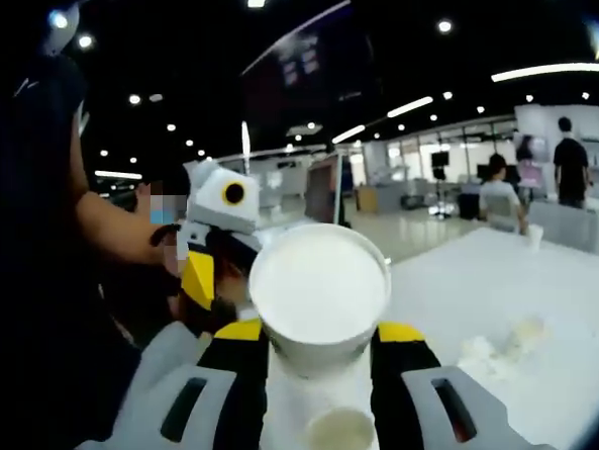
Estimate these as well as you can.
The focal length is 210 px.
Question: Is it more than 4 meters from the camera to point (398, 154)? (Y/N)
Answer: Y

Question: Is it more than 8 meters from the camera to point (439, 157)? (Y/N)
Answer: N

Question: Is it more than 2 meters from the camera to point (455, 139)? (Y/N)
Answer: Y

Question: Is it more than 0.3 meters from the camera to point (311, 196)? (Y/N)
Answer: Y

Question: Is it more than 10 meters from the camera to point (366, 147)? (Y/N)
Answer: N

